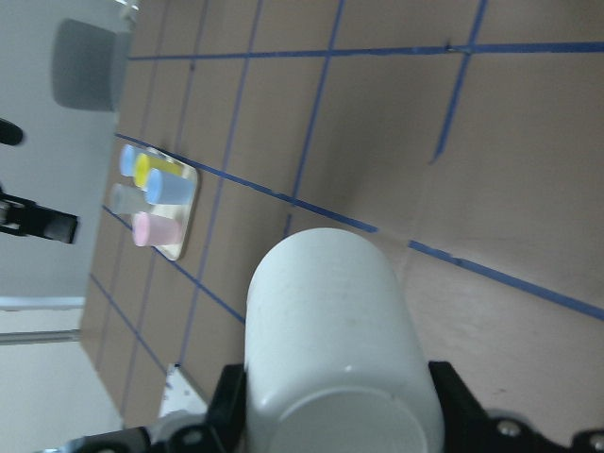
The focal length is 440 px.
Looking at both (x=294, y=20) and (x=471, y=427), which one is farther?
(x=294, y=20)

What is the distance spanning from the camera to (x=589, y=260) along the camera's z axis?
399 mm

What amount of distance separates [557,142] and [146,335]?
992 mm

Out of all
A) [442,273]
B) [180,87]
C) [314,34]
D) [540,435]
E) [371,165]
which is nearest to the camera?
[540,435]

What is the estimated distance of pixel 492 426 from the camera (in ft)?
0.361

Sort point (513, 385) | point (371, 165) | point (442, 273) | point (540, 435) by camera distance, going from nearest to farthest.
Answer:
point (540, 435) → point (513, 385) → point (442, 273) → point (371, 165)

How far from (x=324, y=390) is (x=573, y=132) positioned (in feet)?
1.355

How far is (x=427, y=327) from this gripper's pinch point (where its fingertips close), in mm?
386

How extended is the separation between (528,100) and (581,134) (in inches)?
2.59

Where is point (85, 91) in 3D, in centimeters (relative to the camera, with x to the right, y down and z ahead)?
(-95.1, -59.8, 190.8)

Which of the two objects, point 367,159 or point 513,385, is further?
point 367,159

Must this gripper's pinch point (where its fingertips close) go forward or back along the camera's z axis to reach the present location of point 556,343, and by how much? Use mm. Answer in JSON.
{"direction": "forward", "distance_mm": 254}

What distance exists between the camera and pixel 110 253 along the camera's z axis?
132.4 cm

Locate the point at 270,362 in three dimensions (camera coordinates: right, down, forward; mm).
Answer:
(-10, 41, 133)

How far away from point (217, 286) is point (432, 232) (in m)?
0.493

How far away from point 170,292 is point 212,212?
9.49 inches

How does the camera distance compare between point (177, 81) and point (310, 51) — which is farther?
point (177, 81)

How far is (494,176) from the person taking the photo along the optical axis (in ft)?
1.547

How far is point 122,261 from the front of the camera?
1248 millimetres

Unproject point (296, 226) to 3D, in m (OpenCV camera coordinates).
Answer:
(-0.011, -0.001, 0.711)

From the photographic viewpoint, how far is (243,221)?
0.827 m

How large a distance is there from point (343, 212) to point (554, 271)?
289 mm

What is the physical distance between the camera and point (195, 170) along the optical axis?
0.972m

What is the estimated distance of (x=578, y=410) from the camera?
1.297 ft

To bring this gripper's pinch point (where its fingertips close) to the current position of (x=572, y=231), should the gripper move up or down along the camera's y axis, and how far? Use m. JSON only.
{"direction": "up", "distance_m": 0.054}

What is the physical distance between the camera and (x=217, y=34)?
0.957 meters

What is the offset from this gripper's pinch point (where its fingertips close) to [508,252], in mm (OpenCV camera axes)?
(200, -32, 294)
